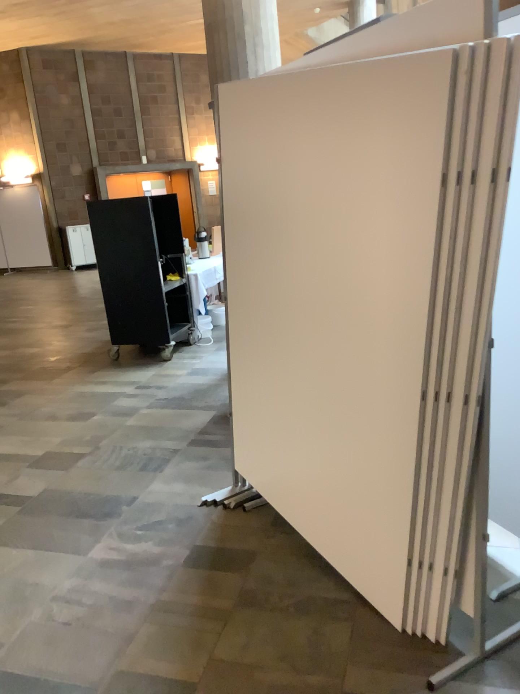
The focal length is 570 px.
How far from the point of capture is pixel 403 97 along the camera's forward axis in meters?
1.49

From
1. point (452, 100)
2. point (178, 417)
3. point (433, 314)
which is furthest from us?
point (178, 417)

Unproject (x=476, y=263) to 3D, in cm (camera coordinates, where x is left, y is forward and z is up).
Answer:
(-55, 146, 21)

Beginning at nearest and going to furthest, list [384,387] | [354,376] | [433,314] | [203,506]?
[433,314]
[384,387]
[354,376]
[203,506]

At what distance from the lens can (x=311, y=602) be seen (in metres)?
2.15

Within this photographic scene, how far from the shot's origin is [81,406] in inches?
175

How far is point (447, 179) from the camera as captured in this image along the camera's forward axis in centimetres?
145

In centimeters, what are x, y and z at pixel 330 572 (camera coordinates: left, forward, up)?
(-28, 229, -90)

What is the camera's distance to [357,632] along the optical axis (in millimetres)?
1994

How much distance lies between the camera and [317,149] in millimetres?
1844

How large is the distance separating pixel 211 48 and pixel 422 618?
388 cm

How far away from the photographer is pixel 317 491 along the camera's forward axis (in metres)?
2.27

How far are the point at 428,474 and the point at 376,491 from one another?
25cm

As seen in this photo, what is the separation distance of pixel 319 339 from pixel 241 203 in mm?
673

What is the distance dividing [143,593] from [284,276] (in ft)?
4.49

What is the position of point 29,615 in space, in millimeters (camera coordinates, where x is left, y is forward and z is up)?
(896, 2225, -1047)

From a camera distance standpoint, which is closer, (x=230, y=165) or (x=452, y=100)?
(x=452, y=100)

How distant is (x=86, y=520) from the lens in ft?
9.33

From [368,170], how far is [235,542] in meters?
1.70

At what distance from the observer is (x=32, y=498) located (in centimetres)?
312

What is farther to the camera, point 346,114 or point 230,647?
point 230,647

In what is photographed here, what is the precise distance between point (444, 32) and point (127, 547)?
2.31 meters

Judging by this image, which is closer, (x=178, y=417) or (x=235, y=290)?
(x=235, y=290)
